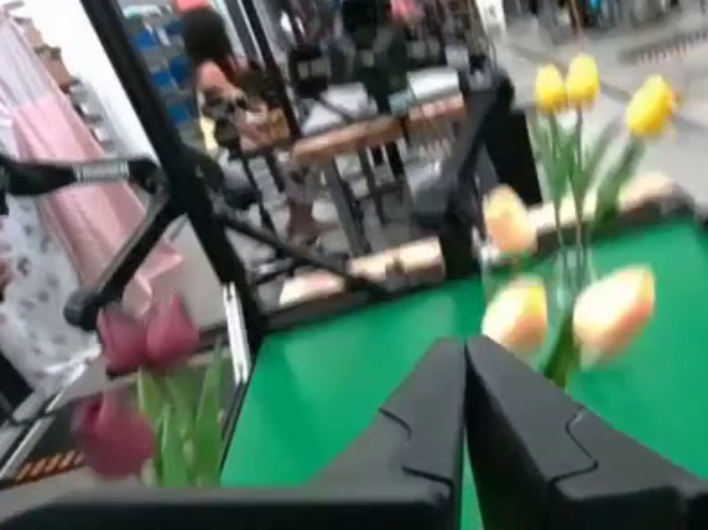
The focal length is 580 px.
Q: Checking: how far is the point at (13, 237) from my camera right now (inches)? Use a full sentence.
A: The estimated depth of the point at (13, 237) from the camera is 119.0 inches.
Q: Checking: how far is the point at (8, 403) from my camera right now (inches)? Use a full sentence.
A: The estimated depth of the point at (8, 403) from the camera is 113.4 inches.
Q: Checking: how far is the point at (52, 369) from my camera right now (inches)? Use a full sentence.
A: The estimated depth of the point at (52, 369) from the camera is 121.9 inches.
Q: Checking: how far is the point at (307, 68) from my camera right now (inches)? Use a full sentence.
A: The estimated depth of the point at (307, 68) from the camera is 26.9 inches.
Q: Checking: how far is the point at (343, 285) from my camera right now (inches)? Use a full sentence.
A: The estimated depth of the point at (343, 285) from the camera is 42.4 inches.
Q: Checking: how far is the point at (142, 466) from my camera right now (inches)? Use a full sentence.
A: The estimated depth of the point at (142, 466) from the camera is 15.1 inches.
